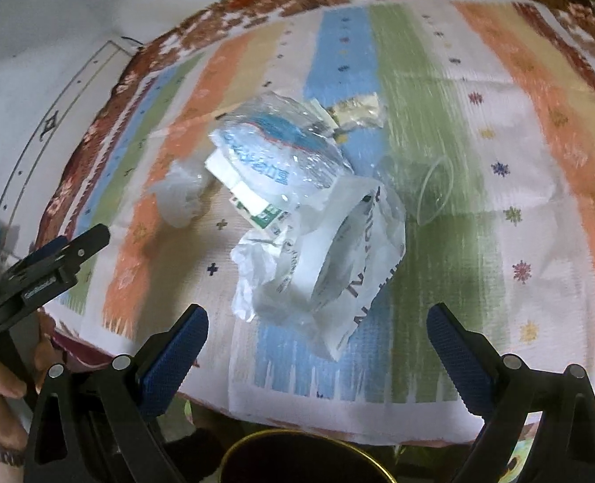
The spot at <362, 213> is how far from the camera? Measure in cm.

19 cm.

The spot at <257, 327> — depth? Measure in cm.

26 cm.

Could you check which is nearer to the camera, the printed white bag at <355, 270> or the spot at <337, 64>?

The printed white bag at <355, 270>.

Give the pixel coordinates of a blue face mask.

This image doesn't seem to have a blue face mask in it.

